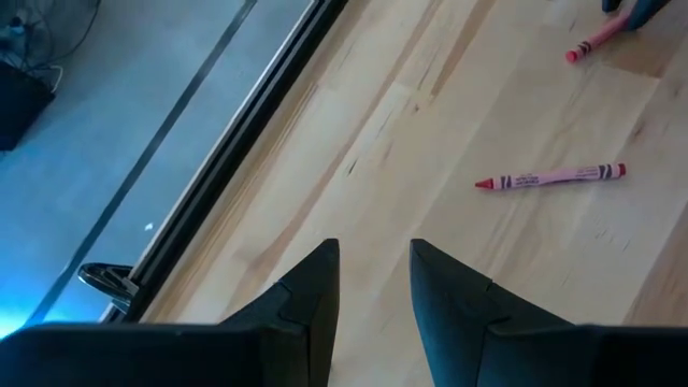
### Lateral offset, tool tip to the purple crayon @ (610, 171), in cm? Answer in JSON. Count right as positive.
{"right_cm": 16.4}

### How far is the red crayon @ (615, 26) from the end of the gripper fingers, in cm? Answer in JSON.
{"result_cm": 27.9}

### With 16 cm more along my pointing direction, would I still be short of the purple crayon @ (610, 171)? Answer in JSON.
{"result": false}

